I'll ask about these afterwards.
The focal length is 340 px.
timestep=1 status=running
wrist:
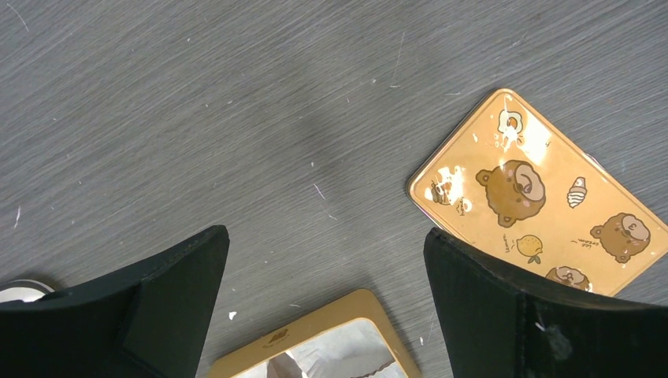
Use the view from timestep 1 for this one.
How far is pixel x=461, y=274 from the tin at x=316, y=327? 209 millimeters.
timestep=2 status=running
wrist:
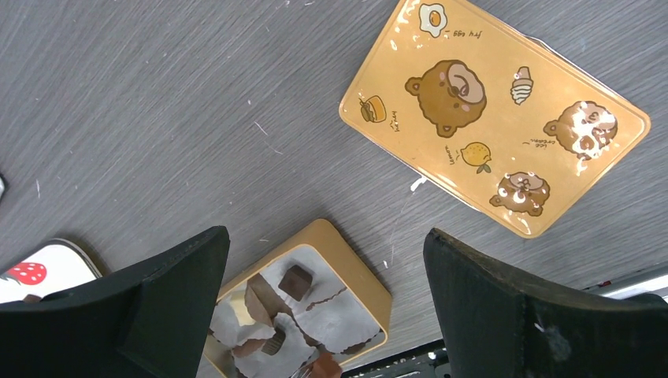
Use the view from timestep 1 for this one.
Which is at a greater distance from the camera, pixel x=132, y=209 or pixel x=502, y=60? Pixel x=132, y=209.
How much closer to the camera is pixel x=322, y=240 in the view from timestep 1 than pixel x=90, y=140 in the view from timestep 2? 52 millimeters.
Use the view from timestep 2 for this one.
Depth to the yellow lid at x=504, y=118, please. 245 millimeters.
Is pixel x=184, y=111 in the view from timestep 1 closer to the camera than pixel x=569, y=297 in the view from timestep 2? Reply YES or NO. NO.
